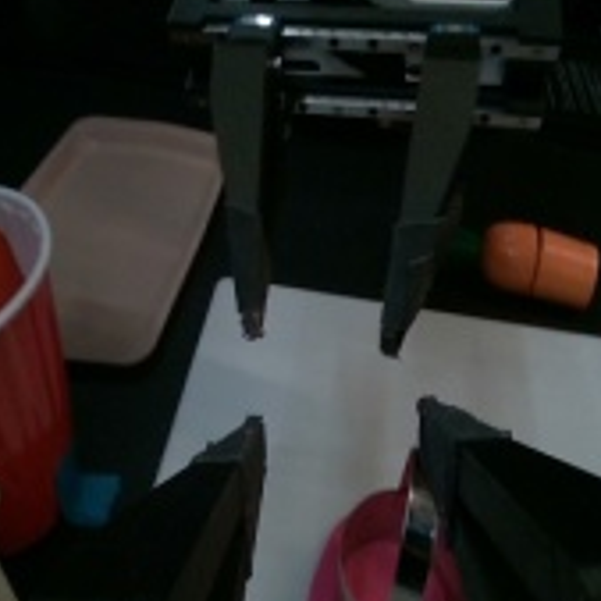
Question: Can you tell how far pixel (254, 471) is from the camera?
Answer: 12.8cm

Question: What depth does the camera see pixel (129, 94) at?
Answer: 56.0cm

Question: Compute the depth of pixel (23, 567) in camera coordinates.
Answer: 26.1cm

